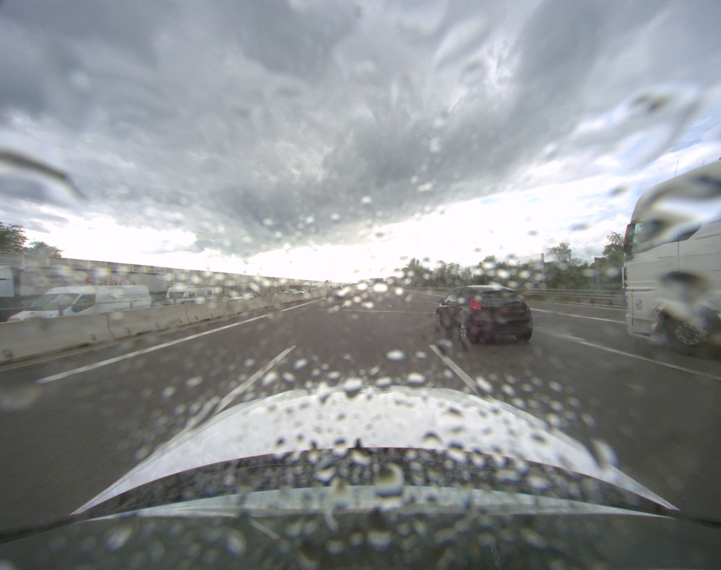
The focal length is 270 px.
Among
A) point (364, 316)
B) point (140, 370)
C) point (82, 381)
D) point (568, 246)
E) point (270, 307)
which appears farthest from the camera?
point (568, 246)

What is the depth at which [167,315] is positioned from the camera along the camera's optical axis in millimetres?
9953

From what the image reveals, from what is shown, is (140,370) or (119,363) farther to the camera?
(119,363)

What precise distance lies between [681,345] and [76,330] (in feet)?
45.0

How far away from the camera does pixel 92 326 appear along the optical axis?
23.7 ft

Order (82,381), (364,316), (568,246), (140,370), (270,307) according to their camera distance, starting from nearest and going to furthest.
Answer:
(82,381)
(140,370)
(364,316)
(270,307)
(568,246)

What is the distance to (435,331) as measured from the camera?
8.52m

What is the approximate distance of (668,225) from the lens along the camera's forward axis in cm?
556

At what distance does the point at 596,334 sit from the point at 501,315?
4.51m

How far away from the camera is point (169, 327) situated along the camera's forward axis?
9.83 metres

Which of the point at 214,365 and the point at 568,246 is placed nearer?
the point at 214,365

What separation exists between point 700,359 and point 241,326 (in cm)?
1253

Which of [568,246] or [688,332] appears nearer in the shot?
[688,332]

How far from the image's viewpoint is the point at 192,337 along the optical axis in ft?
28.3

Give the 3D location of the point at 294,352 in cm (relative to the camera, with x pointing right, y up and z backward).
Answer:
(-163, -158, -621)

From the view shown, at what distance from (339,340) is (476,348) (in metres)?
3.50

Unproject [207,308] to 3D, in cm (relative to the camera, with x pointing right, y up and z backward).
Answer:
(-727, -114, -1246)

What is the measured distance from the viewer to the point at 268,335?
8608mm

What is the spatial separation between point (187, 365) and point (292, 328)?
4811 mm

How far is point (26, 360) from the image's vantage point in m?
5.66

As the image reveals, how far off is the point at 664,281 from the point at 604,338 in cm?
198

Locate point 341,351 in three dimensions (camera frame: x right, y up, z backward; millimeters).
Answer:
(-565, -1567, -6311)

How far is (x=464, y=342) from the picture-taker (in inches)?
274
